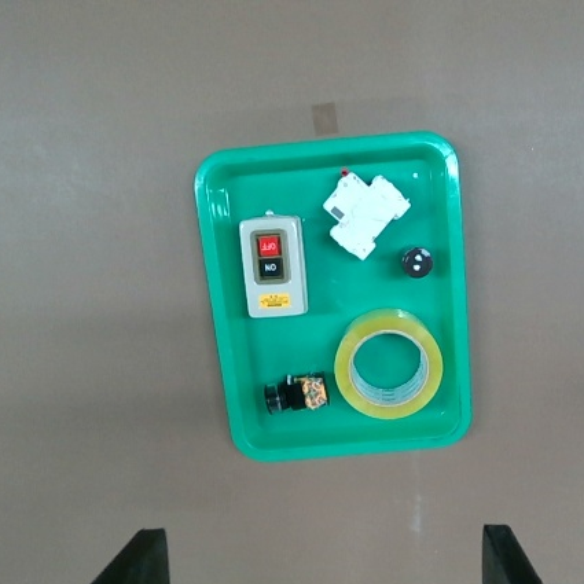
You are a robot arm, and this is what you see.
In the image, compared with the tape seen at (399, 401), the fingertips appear lower.
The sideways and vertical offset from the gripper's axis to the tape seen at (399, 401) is 49 millimetres right and 43 millimetres down.
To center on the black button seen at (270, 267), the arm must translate left.
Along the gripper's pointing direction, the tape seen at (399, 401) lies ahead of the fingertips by 397 millimetres.
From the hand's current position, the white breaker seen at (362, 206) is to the right.
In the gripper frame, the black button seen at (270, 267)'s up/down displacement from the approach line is 97 millimetres up.
